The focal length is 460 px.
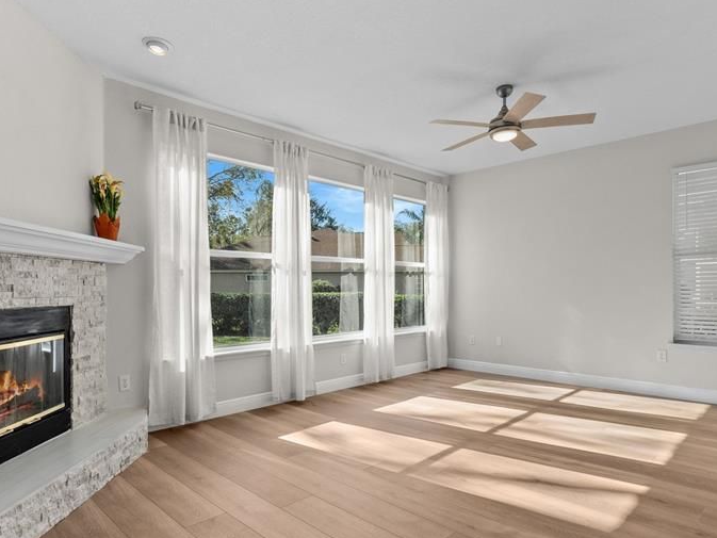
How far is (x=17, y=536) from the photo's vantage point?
1897 mm

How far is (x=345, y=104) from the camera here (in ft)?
13.9

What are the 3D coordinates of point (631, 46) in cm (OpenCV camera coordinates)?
(183, -149, 331)

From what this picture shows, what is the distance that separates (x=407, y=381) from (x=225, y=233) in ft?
9.49

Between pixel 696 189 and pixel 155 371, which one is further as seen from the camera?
pixel 696 189

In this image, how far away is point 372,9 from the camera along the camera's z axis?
9.25 ft

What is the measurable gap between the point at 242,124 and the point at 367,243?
2004 mm

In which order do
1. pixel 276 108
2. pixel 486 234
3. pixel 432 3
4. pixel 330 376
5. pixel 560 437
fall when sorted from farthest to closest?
pixel 486 234, pixel 330 376, pixel 276 108, pixel 560 437, pixel 432 3

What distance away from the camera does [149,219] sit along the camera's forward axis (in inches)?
147

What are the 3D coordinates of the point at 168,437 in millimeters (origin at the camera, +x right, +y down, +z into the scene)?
(-1483, 1316, 3497)

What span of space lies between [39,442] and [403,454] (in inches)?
90.3

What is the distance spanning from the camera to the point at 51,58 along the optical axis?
9.76 ft

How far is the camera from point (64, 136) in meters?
3.06

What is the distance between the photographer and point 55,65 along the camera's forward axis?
3016 mm

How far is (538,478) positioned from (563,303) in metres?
3.42

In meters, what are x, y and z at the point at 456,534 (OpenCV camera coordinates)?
(0.45, 1.24, 2.12)

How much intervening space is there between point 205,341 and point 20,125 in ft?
6.68

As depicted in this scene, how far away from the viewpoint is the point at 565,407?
14.8 feet

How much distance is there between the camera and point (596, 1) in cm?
279

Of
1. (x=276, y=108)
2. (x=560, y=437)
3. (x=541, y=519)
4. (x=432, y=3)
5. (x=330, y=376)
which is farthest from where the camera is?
(x=330, y=376)

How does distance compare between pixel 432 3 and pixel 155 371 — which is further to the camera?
pixel 155 371

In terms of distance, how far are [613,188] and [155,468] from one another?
5348mm

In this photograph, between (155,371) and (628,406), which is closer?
(155,371)
